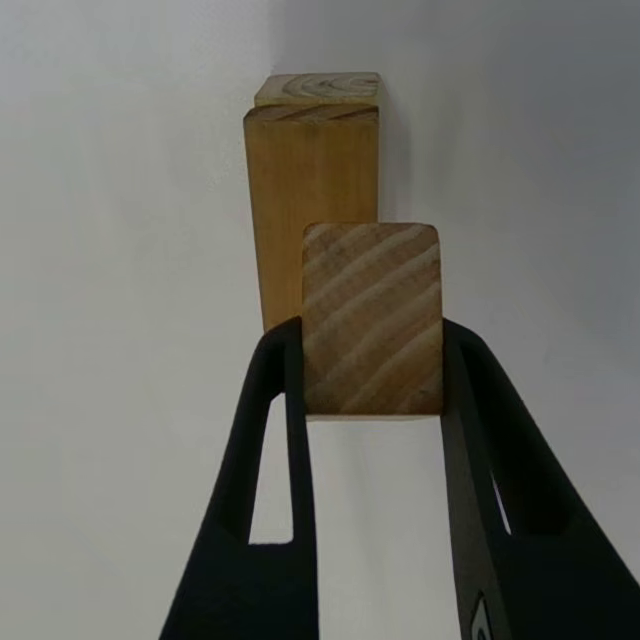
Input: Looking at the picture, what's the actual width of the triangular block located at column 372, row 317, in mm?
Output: 25mm
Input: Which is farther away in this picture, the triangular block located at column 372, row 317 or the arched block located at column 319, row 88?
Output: The arched block
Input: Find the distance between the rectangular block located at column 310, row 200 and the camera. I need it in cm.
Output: 14.6cm
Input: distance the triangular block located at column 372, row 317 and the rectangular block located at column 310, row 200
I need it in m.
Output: 0.045m
